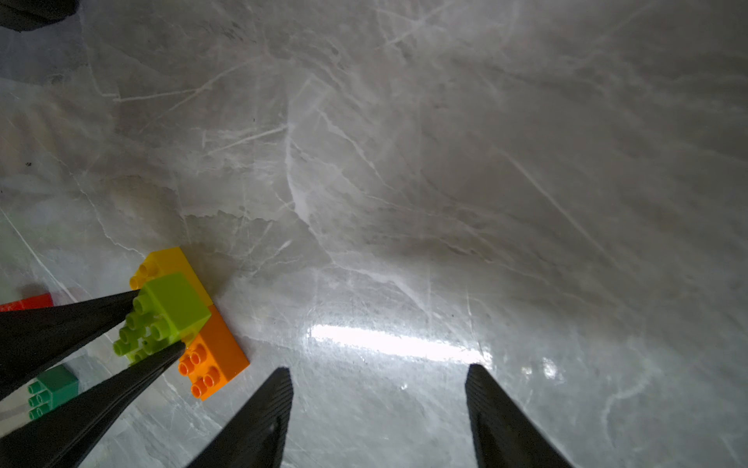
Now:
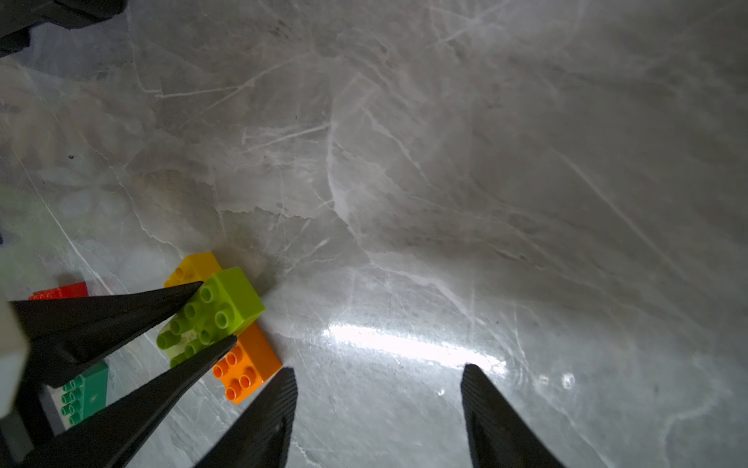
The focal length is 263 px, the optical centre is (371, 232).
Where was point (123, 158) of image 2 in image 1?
[83, 164]
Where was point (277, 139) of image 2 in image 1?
[237, 142]
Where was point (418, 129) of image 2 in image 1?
[371, 130]
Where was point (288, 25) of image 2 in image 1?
[242, 27]
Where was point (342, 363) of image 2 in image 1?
[310, 363]
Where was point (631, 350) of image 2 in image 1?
[574, 336]
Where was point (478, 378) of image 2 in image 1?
on the gripper
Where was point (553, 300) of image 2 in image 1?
[502, 292]
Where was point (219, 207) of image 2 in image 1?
[183, 212]
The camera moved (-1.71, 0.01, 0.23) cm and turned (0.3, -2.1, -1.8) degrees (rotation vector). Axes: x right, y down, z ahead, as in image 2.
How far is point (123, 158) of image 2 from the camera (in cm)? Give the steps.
Same point in image 1: (83, 164)
Lens distortion: small
With the camera's turn undone = (83, 164) rotated by (-0.3, 2.1, 1.8) degrees = (106, 159)
Disparity in x = 106 − 123 = -17 px
Pixels from centre = 106 − 371 = -265 px
Depth = (focal length × move right − pixels from centre × move ahead) ÷ disparity = (263 × (-1.71) − (-265) × 0.23) ÷ (-17) = (-449.73 − (-60.95)) ÷ (-17) = -388.78 ÷ (-17) = 22.9 cm
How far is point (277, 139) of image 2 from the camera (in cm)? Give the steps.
Same point in image 1: (237, 142)
Lens distortion: small
With the camera's turn undone = (237, 142) rotated by (-0.3, 2.1, 1.8) degrees = (252, 141)
Disparity in x = 252 − 277 = -25 px
Pixels from centre = 252 − 371 = -119 px
Depth = (focal length × move right − pixels from centre × move ahead) ÷ disparity = (263 × (-1.71) − (-119) × 0.23) ÷ (-25) = (-449.73 − (-27.37)) ÷ (-25) = -422.36 ÷ (-25) = 16.9 cm
